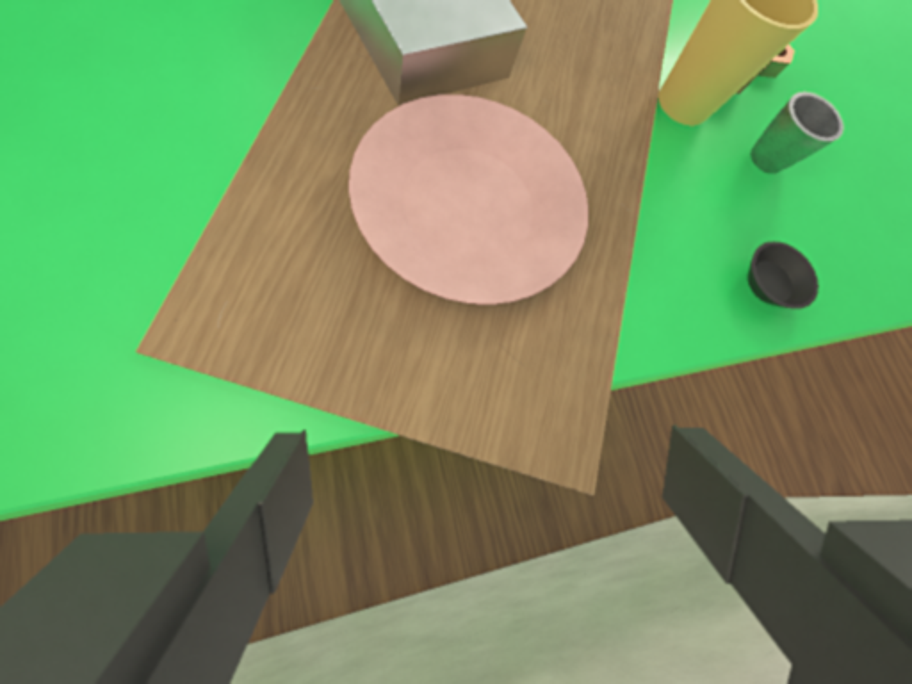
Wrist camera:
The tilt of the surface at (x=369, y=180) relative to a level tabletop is 20 deg.
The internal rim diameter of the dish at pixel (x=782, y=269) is 50 mm.
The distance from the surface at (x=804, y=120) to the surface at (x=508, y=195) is 263 mm.
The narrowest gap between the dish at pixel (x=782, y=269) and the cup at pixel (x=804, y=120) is 76 mm.
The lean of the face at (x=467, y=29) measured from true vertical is 89 deg.
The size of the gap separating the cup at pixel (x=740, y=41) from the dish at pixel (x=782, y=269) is 119 mm.
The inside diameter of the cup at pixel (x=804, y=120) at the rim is 41 mm.
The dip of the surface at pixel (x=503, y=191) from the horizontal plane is 0 deg.
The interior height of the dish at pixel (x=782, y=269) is 12 mm.
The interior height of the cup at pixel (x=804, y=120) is 47 mm.
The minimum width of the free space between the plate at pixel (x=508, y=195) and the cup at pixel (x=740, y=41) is 123 mm.
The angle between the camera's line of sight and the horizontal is 68 deg.
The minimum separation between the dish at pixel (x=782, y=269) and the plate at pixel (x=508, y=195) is 130 mm.
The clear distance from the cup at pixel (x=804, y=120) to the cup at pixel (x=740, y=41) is 34 mm.
